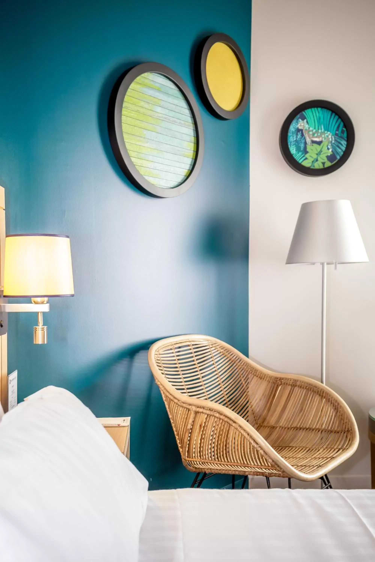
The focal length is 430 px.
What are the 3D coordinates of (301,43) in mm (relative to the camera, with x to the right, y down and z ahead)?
(621, -1288, 2352)

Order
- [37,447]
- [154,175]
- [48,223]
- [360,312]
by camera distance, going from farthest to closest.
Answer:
[360,312] > [154,175] > [48,223] > [37,447]

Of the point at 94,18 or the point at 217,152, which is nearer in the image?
the point at 94,18

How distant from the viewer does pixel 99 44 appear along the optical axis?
1767mm

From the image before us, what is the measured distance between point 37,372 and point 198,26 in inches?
69.7

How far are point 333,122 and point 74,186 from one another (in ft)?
4.84

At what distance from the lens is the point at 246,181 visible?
7.68 feet

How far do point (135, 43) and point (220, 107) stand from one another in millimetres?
512

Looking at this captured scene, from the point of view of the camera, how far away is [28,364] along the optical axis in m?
1.58

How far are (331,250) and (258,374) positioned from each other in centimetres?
67

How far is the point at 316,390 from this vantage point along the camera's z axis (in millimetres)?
1920

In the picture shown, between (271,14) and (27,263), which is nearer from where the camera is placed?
(27,263)

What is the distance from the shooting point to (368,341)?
234 cm

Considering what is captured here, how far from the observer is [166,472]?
1.98m

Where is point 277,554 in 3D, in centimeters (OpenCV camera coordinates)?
(17, 53, 83)

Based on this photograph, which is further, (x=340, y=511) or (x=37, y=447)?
(x=340, y=511)

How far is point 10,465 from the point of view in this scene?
0.63 meters

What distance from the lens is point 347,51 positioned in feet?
7.70

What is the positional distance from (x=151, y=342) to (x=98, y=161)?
2.66 feet

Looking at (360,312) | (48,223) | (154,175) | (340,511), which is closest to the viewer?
(340,511)

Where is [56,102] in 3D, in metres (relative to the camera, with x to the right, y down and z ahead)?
(-0.50, -0.68, 1.66)

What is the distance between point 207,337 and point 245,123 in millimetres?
1173

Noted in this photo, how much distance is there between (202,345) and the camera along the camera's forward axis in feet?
6.72
